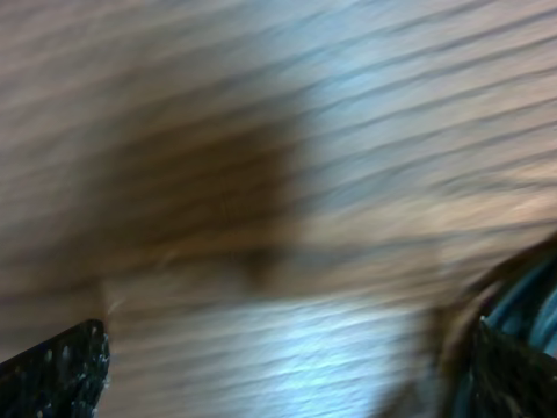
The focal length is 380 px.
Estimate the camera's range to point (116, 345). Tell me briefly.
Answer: Approximately 106 millimetres.
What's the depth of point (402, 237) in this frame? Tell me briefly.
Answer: Approximately 104 millimetres.
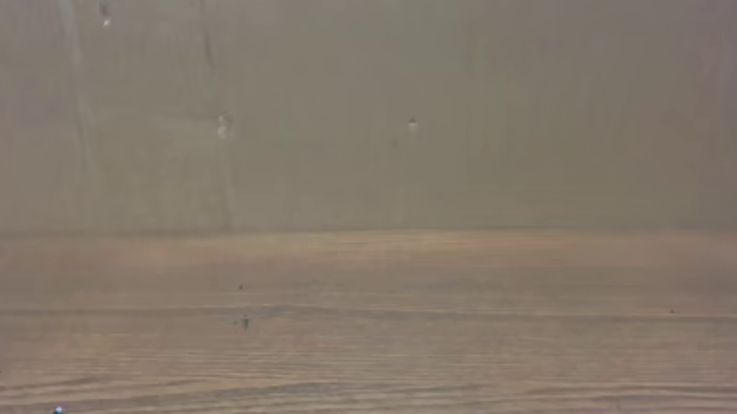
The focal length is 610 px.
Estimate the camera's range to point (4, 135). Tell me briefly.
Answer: Approximately 624 millimetres.
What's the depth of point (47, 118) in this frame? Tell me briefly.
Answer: Approximately 616 millimetres.
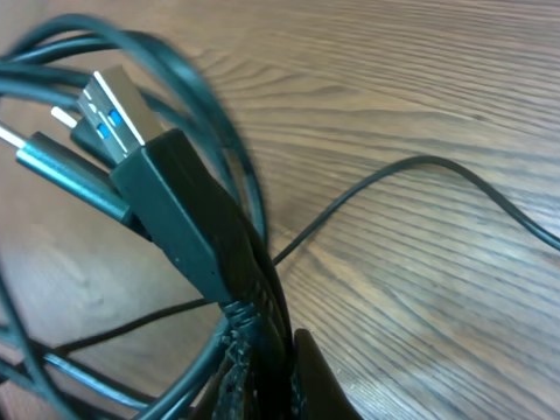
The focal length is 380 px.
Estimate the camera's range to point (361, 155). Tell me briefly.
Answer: Approximately 276 millimetres.
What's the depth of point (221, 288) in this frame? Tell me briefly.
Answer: Approximately 75 millimetres.
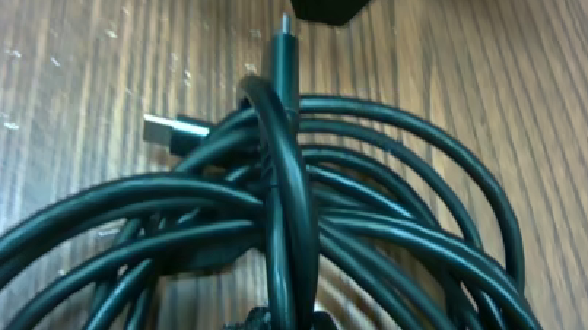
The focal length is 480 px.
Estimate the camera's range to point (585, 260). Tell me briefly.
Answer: Approximately 160 millimetres.
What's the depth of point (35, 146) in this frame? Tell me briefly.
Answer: Approximately 129 millimetres.
